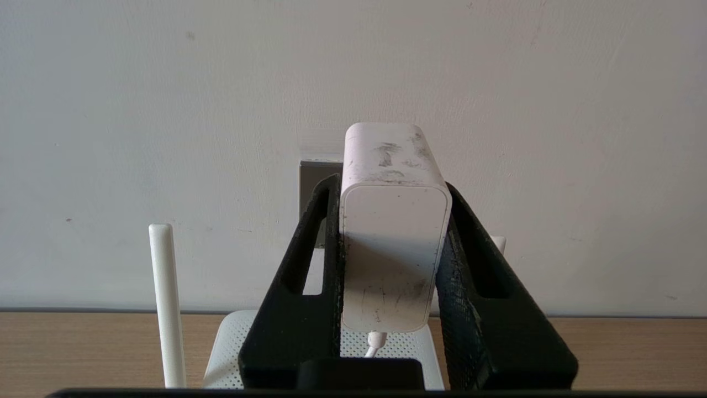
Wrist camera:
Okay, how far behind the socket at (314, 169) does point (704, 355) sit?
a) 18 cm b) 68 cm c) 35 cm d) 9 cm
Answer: d) 9 cm
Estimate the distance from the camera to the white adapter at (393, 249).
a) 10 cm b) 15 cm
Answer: a) 10 cm
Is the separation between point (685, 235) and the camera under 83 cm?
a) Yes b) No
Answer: a) Yes
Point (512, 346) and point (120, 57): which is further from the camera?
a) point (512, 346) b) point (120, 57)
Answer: b) point (120, 57)
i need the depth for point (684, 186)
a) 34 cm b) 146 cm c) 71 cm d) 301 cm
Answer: a) 34 cm
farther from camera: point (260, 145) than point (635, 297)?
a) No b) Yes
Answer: a) No
